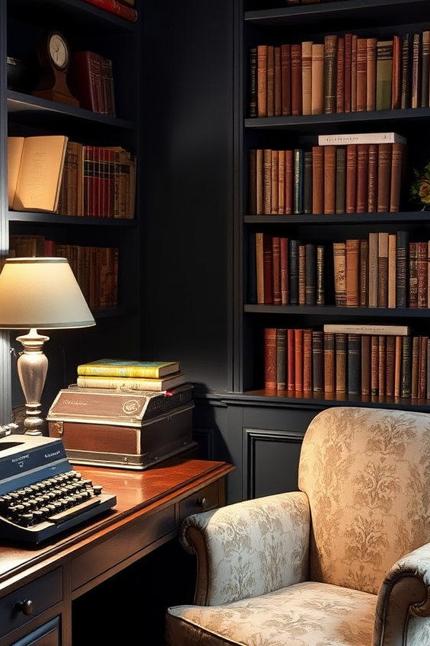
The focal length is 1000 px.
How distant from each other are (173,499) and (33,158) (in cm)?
127

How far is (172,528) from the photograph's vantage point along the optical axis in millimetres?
2774

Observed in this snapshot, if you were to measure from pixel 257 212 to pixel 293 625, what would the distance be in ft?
5.40

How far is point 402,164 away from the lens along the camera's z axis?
351cm

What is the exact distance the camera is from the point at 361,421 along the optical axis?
298 centimetres

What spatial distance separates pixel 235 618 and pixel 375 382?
48.5 inches

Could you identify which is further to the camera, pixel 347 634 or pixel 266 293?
pixel 266 293

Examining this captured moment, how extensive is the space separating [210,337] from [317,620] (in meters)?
1.38

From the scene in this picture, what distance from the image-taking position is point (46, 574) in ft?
6.88

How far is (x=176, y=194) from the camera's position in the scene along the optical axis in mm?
3734

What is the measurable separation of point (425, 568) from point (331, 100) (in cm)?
183

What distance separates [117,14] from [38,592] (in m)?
2.25

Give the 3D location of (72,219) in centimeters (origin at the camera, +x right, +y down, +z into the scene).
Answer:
(-47, -34, 330)

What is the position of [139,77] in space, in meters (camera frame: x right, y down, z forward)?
(-0.28, -0.92, 3.74)

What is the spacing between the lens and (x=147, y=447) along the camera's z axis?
3.02 meters

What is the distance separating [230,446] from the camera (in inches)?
144

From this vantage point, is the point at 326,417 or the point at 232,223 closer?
the point at 326,417

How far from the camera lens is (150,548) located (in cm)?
265

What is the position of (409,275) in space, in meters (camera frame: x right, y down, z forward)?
(0.67, -0.16, 3.48)

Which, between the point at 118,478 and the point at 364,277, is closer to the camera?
the point at 118,478

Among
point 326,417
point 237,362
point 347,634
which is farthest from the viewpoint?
point 237,362

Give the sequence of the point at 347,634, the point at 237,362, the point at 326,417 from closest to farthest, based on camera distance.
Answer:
the point at 347,634 → the point at 326,417 → the point at 237,362

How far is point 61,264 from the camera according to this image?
9.31 feet
